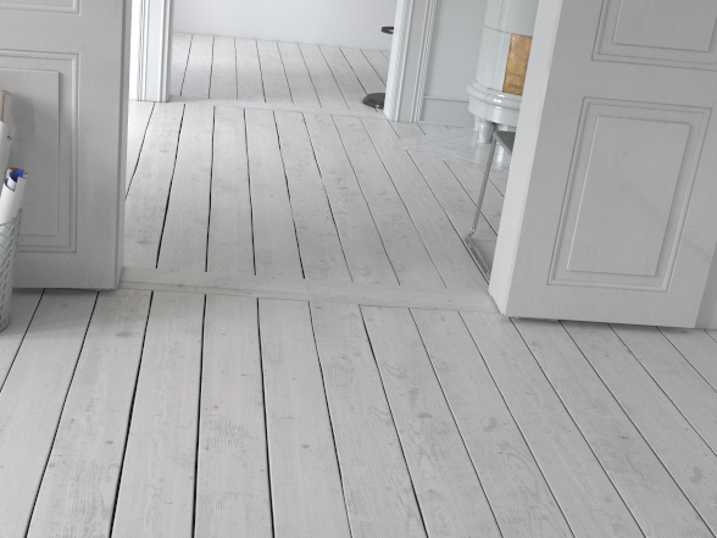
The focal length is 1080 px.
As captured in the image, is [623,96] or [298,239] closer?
[623,96]

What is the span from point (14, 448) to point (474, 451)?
1156 millimetres

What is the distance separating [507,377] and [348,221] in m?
1.47

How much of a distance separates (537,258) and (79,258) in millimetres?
1489

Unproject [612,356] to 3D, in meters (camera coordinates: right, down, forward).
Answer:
(0.81, 0.28, 3.51)

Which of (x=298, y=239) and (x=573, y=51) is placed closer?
(x=573, y=51)

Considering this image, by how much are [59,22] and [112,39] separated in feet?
0.53

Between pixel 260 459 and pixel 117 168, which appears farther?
pixel 117 168

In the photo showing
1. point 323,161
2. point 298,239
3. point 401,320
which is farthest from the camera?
point 323,161

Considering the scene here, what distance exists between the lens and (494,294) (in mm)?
3854

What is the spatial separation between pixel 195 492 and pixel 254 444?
9.7 inches

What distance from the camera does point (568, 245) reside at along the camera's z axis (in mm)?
3614

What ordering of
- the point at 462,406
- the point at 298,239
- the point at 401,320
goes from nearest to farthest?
1. the point at 462,406
2. the point at 401,320
3. the point at 298,239

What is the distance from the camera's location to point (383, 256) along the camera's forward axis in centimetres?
417

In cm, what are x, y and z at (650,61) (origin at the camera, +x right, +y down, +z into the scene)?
(90, -64, 342)

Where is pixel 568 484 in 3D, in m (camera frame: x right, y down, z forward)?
(0.52, 0.54, 2.69)

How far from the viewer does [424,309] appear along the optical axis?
12.2 ft

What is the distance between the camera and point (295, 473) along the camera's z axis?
8.48 ft

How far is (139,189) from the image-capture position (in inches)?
183

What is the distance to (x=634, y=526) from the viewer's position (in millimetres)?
2546

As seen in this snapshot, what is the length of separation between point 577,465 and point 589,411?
34cm

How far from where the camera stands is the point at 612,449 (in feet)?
9.52

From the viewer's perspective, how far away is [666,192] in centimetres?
358
